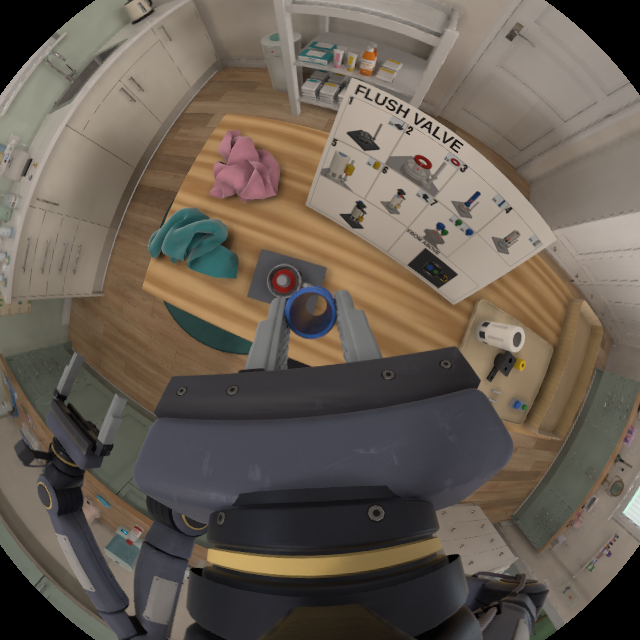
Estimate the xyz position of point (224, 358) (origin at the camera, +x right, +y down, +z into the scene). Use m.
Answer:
(-0.581, 0.234, 1.342)

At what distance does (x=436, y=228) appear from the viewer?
37.8cm

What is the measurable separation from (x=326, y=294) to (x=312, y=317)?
11.9cm

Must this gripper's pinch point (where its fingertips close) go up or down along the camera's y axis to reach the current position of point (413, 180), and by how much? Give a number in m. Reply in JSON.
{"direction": "up", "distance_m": 0.224}

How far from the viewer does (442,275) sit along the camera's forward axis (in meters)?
0.458

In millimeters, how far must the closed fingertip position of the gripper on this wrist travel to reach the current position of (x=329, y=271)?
356

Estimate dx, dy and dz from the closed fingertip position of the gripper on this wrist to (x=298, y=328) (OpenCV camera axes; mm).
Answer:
(-8, 15, -16)

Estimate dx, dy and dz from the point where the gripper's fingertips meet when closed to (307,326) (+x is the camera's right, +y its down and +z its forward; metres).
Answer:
(-0.004, 0.014, 0.012)

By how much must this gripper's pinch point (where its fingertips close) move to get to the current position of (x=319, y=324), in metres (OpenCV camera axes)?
(0.005, 0.013, 0.023)

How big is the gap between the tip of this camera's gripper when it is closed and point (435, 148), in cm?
32.2

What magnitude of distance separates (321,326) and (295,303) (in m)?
0.025

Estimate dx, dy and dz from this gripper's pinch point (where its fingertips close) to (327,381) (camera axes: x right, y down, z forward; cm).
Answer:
(0.8, 2.9, -9.2)

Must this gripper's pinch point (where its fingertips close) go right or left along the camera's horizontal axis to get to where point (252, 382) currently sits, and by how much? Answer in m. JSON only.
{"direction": "left", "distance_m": 0.017}

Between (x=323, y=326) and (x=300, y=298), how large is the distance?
3.0cm

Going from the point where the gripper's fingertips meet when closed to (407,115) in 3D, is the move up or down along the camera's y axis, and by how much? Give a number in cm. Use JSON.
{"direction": "up", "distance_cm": 28.9}

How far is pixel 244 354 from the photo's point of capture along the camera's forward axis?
4.374 feet

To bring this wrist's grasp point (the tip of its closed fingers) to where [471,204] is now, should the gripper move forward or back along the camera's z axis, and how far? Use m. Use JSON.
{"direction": "forward", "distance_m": 0.138}

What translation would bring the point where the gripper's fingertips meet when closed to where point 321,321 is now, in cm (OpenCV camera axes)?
(0.7, 1.1, 3.8)

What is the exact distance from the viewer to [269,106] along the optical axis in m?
1.167

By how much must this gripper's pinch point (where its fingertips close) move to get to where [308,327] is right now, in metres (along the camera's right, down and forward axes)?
(-0.003, 0.015, 0.009)
